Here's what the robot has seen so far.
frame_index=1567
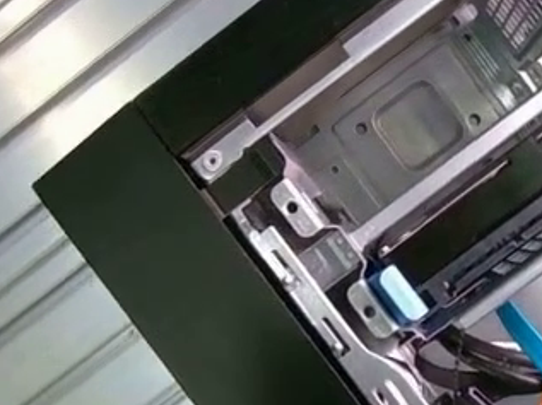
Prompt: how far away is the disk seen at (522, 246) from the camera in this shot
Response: 18.9 cm.

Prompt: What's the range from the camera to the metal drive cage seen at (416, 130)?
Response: 34.2 cm.

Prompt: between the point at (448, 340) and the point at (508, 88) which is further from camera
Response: The point at (508, 88).

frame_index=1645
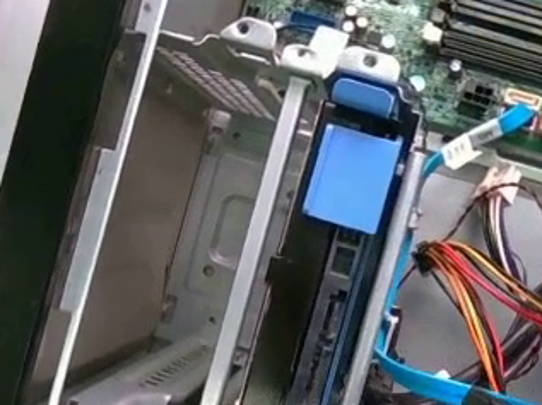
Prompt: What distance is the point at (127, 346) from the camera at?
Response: 29.5 cm.

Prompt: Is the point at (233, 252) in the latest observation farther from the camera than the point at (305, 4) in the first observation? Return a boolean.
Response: True

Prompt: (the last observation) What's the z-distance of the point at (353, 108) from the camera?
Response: 18.7 cm.

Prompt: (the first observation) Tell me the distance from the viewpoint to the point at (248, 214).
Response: 18.7 cm.

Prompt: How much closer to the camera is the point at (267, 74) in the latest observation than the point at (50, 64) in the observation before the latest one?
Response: 15.1 cm.

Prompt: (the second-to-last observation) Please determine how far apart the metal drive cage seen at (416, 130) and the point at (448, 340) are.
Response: 11.6 cm.

